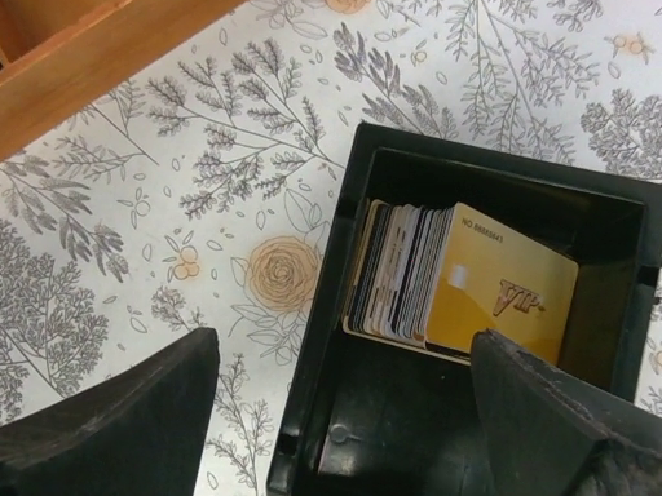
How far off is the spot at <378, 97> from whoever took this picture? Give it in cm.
30.1cm
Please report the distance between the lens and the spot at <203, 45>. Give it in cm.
31.6cm
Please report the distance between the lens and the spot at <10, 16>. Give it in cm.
32.5cm
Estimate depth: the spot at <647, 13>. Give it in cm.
29.4cm
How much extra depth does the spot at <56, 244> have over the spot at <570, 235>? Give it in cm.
5.9cm
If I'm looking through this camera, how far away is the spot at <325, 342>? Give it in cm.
20.4cm
